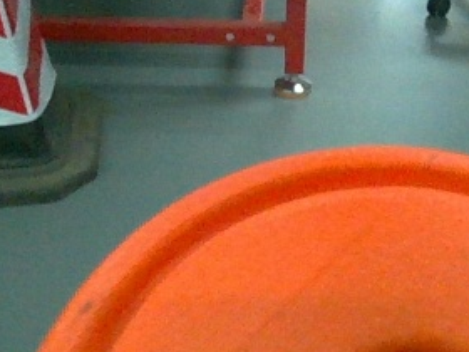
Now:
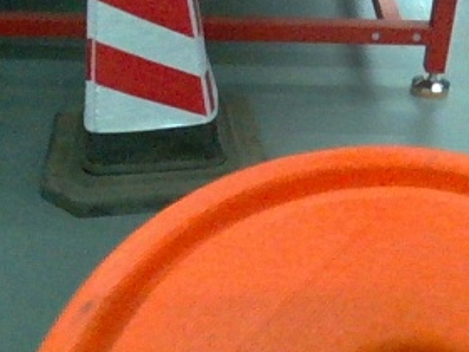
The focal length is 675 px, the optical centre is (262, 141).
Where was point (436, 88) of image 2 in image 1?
[298, 88]
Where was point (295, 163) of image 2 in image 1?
moved
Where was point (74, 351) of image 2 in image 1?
on the gripper
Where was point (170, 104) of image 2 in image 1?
out of view
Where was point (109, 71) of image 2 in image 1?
out of view
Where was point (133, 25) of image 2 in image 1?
out of view
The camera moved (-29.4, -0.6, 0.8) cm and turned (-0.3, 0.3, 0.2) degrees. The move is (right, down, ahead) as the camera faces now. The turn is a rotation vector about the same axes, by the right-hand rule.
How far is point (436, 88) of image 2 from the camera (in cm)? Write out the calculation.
Same point in image 1: (298, 88)
Lens distortion: small
With the camera's turn undone = (298, 88) rotated by (0.3, -0.3, -0.2) degrees = (294, 84)
Disparity in x = 294 - 436 = -142 px
Pixels from centre = 294 - 262 = 32 px
Depth = (focal length * move right - pixels from centre * move ahead) / disparity = (675 * (-29.4) - 32 * 0.8) / (-142) = (-19845 - 25.6) / (-142) = -19870.6 / (-142) = 139.9 cm
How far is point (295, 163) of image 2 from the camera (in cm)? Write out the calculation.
Same point in image 1: it moved, so can't triangulate
Depth: about 9.3 cm
